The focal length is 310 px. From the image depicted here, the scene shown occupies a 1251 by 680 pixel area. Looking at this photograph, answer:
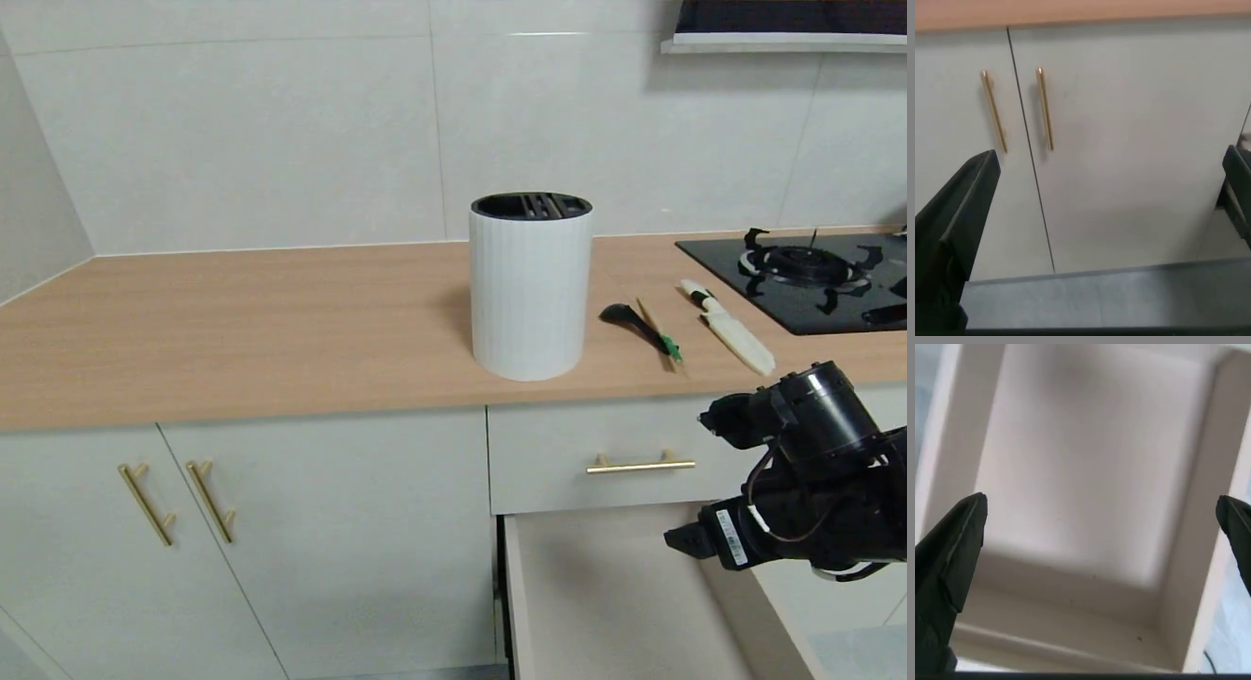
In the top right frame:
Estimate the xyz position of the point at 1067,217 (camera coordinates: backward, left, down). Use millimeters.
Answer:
(-647, 33, 104)

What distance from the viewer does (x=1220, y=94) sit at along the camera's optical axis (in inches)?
19.42

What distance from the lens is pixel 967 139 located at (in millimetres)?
493

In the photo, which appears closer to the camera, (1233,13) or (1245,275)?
(1233,13)

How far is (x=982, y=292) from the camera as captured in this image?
0.862m

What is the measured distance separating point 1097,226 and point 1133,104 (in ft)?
1.005

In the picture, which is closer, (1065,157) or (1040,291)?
(1065,157)

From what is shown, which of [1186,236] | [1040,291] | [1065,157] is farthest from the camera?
[1040,291]

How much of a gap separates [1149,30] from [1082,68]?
105 millimetres

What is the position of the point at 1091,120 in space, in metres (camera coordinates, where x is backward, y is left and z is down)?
(-0.496, -0.014, -0.078)

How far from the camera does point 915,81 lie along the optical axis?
16.60 inches

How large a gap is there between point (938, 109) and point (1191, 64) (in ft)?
1.251

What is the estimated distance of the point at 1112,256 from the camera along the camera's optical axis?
768 millimetres

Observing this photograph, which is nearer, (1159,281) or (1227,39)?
(1227,39)

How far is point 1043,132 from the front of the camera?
0.502m

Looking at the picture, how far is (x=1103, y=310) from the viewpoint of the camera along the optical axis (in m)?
0.818

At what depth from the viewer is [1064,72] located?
43.6 cm

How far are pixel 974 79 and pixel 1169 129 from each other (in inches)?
12.71

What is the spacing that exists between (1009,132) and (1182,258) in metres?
0.590

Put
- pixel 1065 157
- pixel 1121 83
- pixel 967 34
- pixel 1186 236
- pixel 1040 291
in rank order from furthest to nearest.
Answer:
pixel 1040 291, pixel 1186 236, pixel 1065 157, pixel 1121 83, pixel 967 34

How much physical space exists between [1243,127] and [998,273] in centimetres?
64.5

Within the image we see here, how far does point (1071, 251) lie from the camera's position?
73.1cm

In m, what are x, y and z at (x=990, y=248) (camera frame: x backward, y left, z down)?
(-0.687, 0.210, 0.182)
